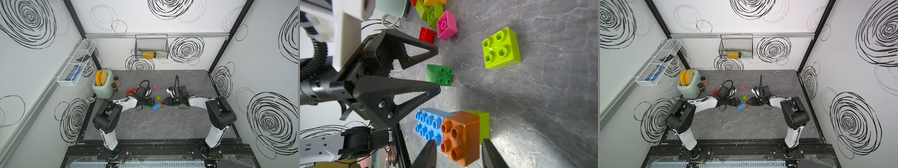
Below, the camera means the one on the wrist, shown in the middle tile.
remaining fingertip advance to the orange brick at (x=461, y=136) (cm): 0.7
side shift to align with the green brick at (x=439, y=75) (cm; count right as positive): -3.3
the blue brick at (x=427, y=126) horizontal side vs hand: left
